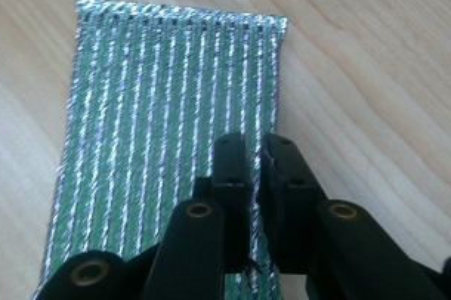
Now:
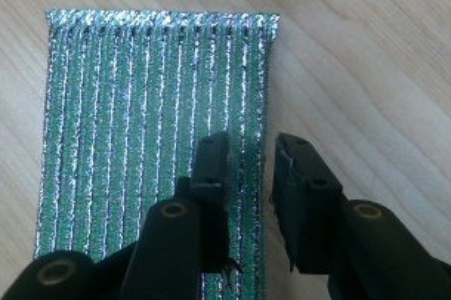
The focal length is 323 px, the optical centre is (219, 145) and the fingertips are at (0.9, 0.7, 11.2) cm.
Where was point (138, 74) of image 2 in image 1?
[163, 57]
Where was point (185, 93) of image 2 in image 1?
[207, 75]
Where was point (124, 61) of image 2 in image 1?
[152, 44]
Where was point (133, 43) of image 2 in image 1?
[160, 30]
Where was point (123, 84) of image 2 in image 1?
[149, 65]
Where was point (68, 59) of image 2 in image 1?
[98, 40]
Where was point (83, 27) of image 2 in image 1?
[113, 13]
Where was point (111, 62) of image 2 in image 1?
[139, 45]
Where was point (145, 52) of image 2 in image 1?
[171, 38]
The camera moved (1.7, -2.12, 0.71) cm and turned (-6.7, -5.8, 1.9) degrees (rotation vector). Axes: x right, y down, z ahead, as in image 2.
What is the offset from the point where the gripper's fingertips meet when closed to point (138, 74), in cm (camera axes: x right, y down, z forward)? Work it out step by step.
Match in image 1: (163, 57)
Lens distortion: small
Corrected for the turn = (163, 57) rotated by (6.7, 5.8, -1.9) degrees = (191, 18)
Parallax in y = 18 - 74 = -56 px
Pixels from centre = 18 - 145 = -127 px
Depth = (focal length * move down - pixels from centre * move ahead) / parallax = (323 * (-2.12) - (-127) * 0.71) / (-56) = (-684.76 - (-90.17)) / (-56) = -594.59 / (-56) = 10.6 cm
Right of the camera = (x - centre x) * depth / focal length = (138 - 219) * 10.6 / 323 = -2.7 cm
Down from the camera = (y - centre y) * depth / focal length = (74 - 145) * 10.6 / 323 = -2.3 cm
Offset = (right, down, depth) - fingertips = (-2.7, -2.3, 10.6) - (0.9, 0.7, 11.2) = (-3.6, -3.0, -0.6) cm
Between the fingers? no
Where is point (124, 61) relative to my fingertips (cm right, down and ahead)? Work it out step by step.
Match in image 1: (152, 44)
Lens distortion: small
Corrected for the turn = (152, 44) rotated by (6.7, 5.8, -1.9) degrees = (179, 5)
Parallax in y = 5 - 61 = -56 px
Pixels from centre = 5 - 145 = -140 px
Depth = (focal length * move down - pixels from centre * move ahead) / parallax = (323 * (-2.12) - (-140) * 0.71) / (-56) = (-684.76 - (-99.4)) / (-56) = -585.36 / (-56) = 10.5 cm
Right of the camera = (x - centre x) * depth / focal length = (124 - 219) * 10.5 / 323 = -3.1 cm
Down from the camera = (y - centre y) * depth / focal length = (61 - 145) * 10.5 / 323 = -2.7 cm
Offset = (right, down, depth) - fingertips = (-3.1, -2.7, 10.5) - (0.9, 0.7, 11.2) = (-4.0, -3.4, -0.7) cm
Between the fingers? no
